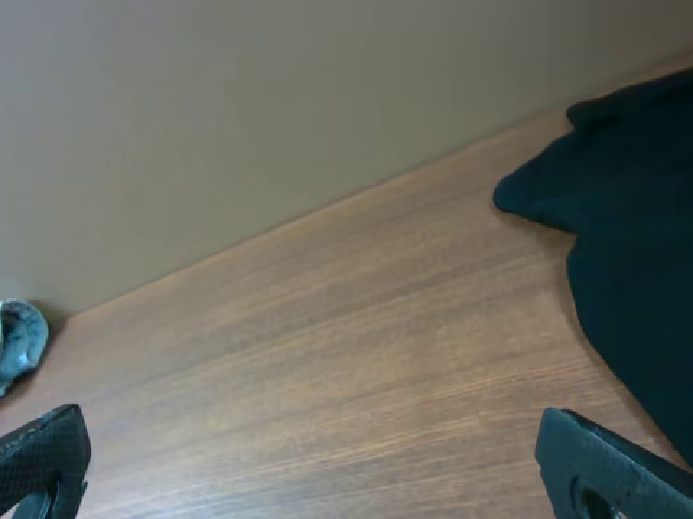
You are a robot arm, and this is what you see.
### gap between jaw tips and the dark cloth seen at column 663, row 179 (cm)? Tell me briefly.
About 38.1 centimetres.

